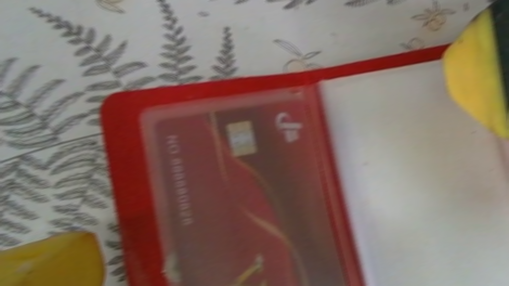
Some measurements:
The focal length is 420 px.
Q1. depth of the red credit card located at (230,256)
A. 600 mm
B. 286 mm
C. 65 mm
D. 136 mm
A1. D.

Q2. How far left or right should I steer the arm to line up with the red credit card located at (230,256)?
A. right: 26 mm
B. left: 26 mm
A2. B.

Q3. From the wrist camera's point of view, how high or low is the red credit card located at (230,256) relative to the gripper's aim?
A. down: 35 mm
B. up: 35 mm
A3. A.

